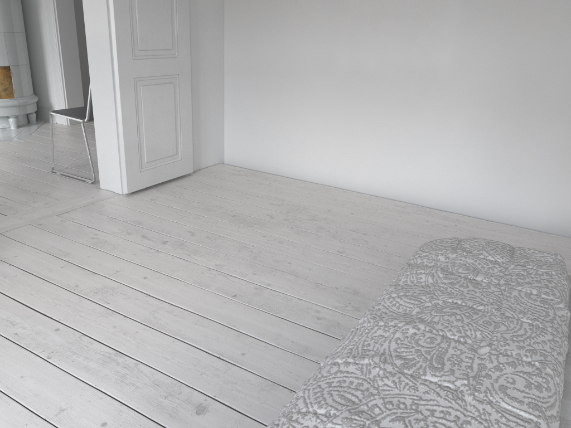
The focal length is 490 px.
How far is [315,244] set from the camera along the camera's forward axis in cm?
274

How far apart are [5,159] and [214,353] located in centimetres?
321

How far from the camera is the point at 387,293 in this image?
3.73ft

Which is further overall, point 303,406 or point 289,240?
point 289,240

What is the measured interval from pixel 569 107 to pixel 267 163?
2166 millimetres

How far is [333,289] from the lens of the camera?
2276mm

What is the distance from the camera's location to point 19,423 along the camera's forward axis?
4.79 feet

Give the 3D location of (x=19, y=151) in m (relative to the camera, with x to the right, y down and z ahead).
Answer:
(-2.32, -0.53, 4.32)

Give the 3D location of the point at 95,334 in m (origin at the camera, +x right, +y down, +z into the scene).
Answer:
(-0.72, 0.47, 1.88)

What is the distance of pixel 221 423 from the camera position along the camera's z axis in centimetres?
149

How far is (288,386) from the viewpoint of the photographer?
1.66 metres

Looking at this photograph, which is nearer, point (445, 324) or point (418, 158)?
point (445, 324)

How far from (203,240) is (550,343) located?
6.70 ft

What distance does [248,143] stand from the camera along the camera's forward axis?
4.10m

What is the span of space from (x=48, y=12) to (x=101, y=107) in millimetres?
2570

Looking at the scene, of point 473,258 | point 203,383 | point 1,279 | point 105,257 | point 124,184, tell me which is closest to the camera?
point 473,258

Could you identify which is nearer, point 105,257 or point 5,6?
point 105,257

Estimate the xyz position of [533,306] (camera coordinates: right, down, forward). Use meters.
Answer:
(0.52, 0.20, 1.04)

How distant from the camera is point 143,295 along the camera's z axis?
2173mm

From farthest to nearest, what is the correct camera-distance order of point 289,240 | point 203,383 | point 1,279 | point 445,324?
point 289,240 > point 1,279 > point 203,383 > point 445,324

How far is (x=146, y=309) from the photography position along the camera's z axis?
207 centimetres

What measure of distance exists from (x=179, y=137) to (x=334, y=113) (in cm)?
115

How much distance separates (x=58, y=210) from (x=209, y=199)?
3.09 ft
